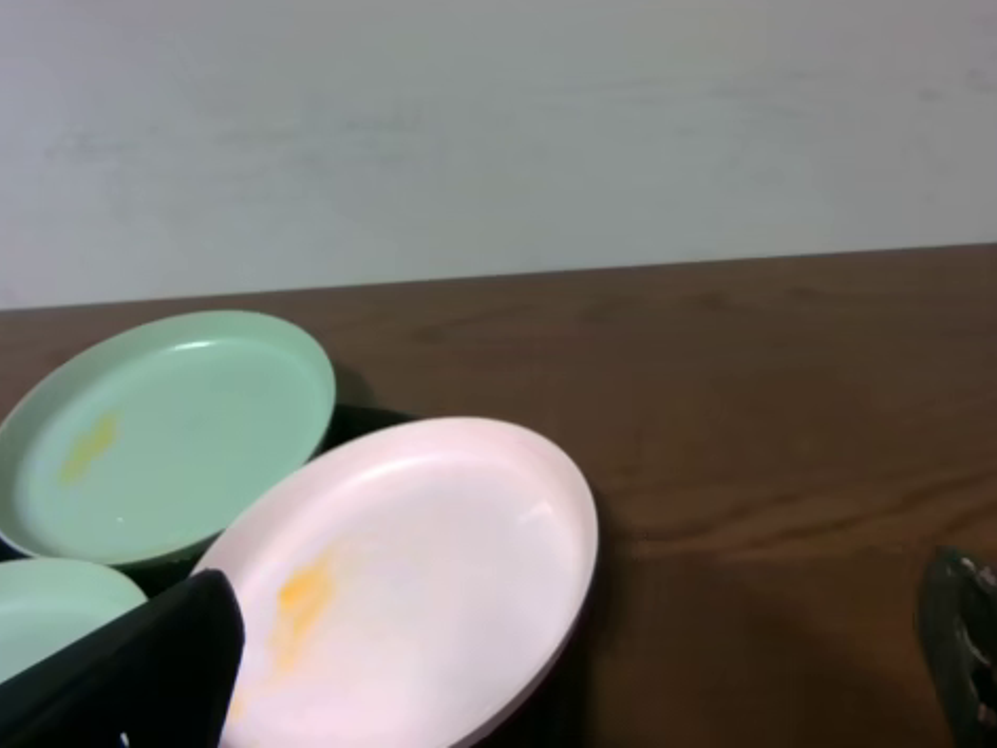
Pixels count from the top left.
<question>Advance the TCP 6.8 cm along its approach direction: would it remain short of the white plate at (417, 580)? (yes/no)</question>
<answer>Yes.</answer>
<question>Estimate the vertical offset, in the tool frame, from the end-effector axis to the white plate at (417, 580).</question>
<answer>Down: 5.6 in.</answer>
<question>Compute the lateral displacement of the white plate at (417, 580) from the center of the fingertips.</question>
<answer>Left: 2.5 in.</answer>
